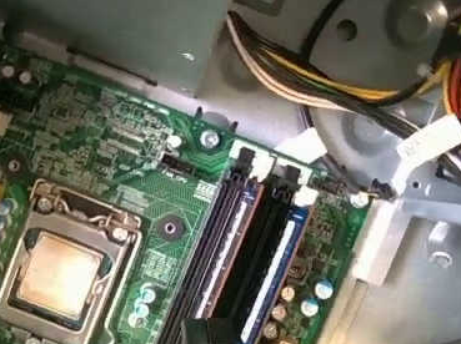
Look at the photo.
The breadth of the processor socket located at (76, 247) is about 51 mm.
